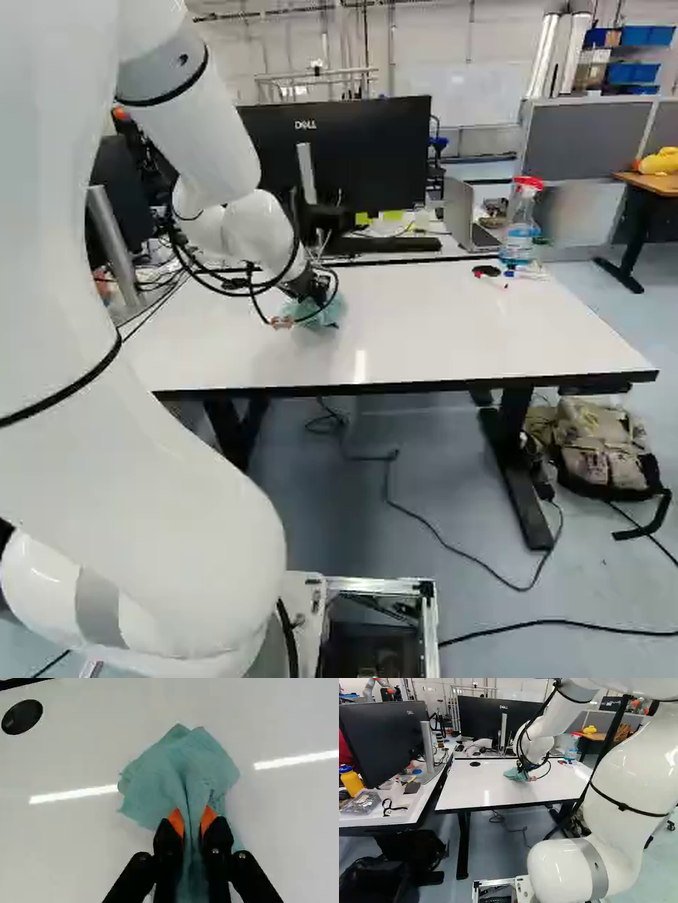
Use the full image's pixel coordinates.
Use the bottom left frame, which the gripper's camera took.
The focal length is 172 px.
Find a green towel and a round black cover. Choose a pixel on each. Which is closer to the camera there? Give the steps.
Green towel: at (180, 773), depth ≈ 17.6 cm
Round black cover: at (22, 716), depth ≈ 34.5 cm
Depths: 17.6 < 34.5
Closer: green towel
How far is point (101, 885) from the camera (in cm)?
22.1
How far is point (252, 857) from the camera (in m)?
0.122
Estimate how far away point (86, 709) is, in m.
0.343
